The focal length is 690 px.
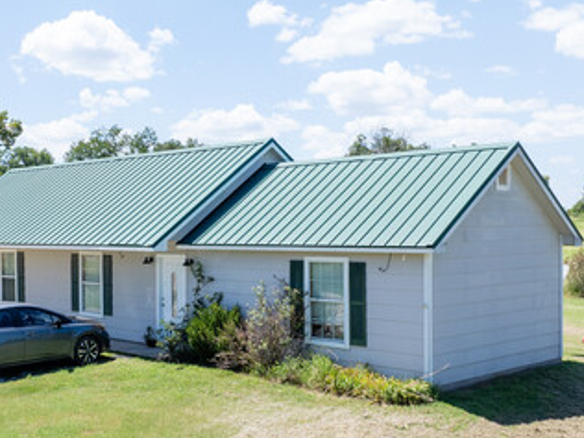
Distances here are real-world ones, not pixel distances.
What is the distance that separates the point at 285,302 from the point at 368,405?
11.1ft

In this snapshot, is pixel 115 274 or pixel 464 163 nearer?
pixel 464 163

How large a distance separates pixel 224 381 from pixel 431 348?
4.09m

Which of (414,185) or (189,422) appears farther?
(414,185)

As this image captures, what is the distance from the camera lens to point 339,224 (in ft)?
48.9

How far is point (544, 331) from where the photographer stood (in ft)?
55.5

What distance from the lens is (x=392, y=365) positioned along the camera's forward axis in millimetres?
13823

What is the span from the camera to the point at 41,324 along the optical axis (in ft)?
50.2

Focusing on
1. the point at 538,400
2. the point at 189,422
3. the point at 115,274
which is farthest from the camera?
the point at 115,274

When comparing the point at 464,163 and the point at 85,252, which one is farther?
the point at 85,252

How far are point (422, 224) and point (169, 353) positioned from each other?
21.7ft

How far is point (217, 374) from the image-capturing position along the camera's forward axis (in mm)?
14567

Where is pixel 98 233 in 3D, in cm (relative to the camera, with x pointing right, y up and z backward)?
(-537, -41, -1851)

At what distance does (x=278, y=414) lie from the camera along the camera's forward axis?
455 inches

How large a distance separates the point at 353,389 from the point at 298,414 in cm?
175

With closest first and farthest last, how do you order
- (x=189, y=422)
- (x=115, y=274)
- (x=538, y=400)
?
(x=189, y=422), (x=538, y=400), (x=115, y=274)

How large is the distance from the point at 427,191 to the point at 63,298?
1155 centimetres

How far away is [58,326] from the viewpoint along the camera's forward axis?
1552cm

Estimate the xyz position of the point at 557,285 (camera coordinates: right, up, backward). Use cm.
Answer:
(621, -161, -1753)

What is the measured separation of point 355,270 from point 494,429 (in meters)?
4.15

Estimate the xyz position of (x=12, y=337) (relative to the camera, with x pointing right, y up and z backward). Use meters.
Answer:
(-6.28, -2.67, -14.61)

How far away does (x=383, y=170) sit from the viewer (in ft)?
54.3

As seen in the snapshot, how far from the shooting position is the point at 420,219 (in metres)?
14.0
